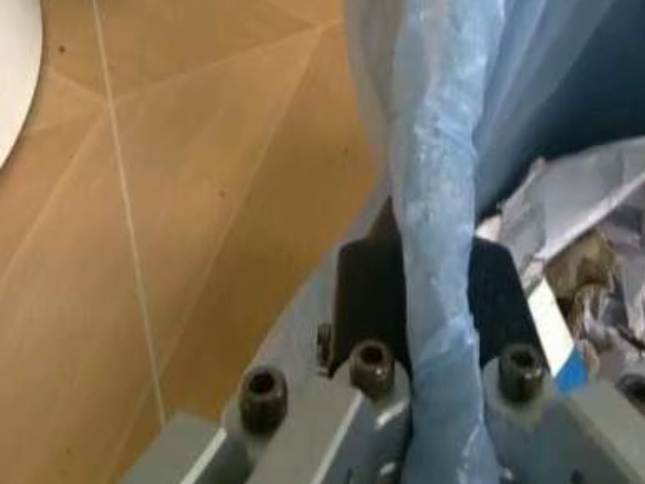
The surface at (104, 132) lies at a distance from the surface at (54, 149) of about 0.04 m.
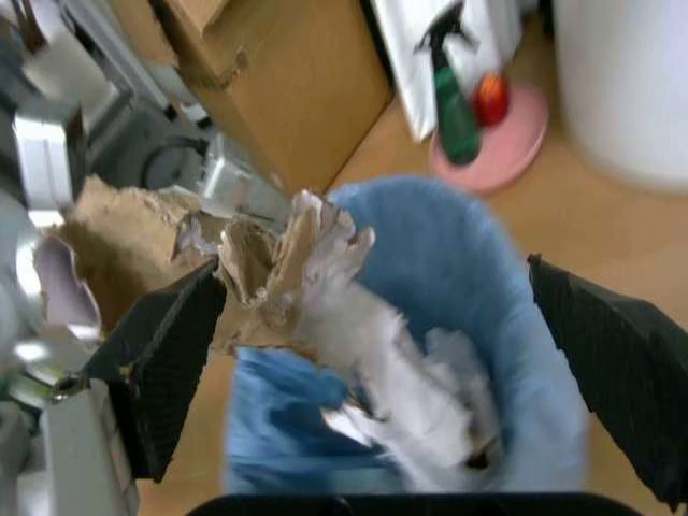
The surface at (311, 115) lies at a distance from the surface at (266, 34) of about 0.16 m.
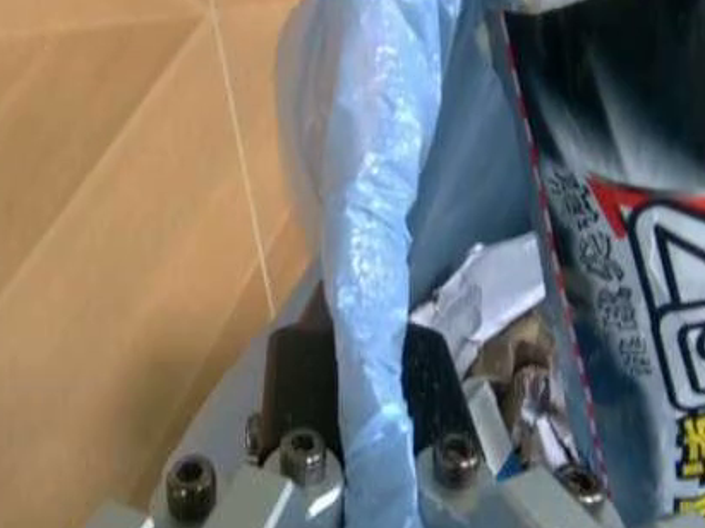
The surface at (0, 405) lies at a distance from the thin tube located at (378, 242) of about 0.36 m.
